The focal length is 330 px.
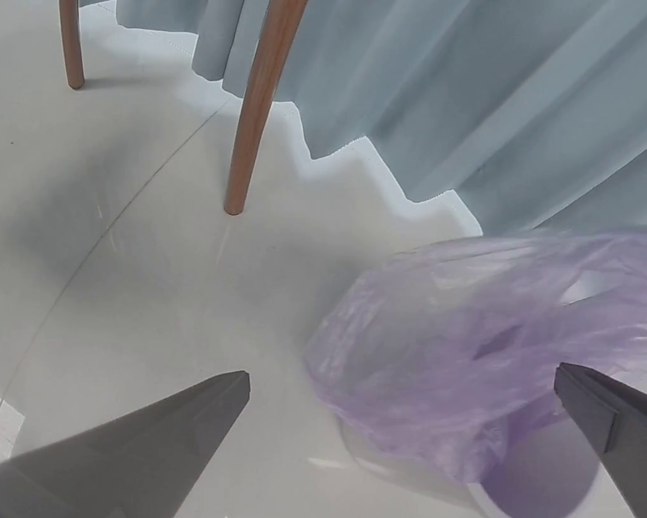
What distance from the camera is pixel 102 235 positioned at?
37.6cm

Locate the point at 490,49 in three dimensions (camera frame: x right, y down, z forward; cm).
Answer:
(21.1, -27.5, 33.6)

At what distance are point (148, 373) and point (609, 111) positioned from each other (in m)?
0.685

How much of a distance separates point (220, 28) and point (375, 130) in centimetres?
31.6

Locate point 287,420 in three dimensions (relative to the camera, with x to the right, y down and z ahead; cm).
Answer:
(-4.7, 19.0, 37.8)

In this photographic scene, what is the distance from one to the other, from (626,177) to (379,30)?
496 mm

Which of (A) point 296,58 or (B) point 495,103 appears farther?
(A) point 296,58

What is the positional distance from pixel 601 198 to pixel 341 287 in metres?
0.501

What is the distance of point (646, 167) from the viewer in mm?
369

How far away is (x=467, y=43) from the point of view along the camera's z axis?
1.165 feet

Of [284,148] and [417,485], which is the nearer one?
[417,485]

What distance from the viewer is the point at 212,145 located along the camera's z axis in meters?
0.493

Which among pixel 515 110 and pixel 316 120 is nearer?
pixel 515 110

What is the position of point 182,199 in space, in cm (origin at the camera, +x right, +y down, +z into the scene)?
(-19.6, -7.6, 43.9)

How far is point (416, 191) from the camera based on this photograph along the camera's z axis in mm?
552

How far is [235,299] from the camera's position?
417 mm

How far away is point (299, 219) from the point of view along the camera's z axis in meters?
0.502

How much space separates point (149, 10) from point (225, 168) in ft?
0.973

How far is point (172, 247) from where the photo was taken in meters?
0.409

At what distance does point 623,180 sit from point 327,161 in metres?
0.544

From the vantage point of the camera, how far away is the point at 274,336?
0.416 m
